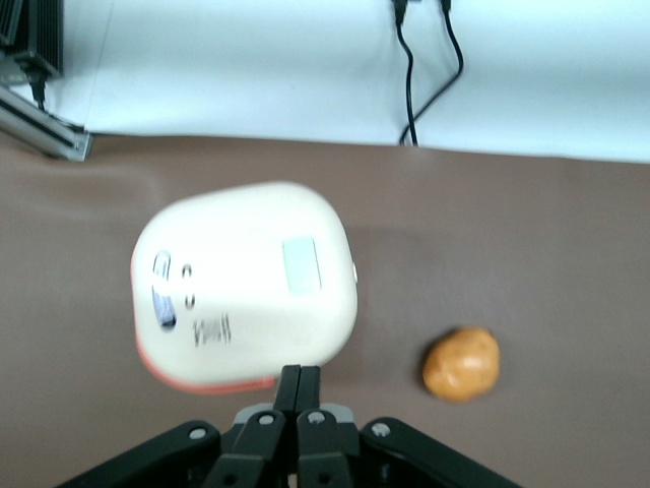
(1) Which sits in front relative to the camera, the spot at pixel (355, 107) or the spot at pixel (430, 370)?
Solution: The spot at pixel (430, 370).
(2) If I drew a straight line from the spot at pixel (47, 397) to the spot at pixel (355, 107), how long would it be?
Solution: ~55.3 cm.
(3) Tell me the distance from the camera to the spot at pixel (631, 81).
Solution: ~51.7 cm.
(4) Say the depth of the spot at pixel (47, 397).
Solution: ~49.4 cm.
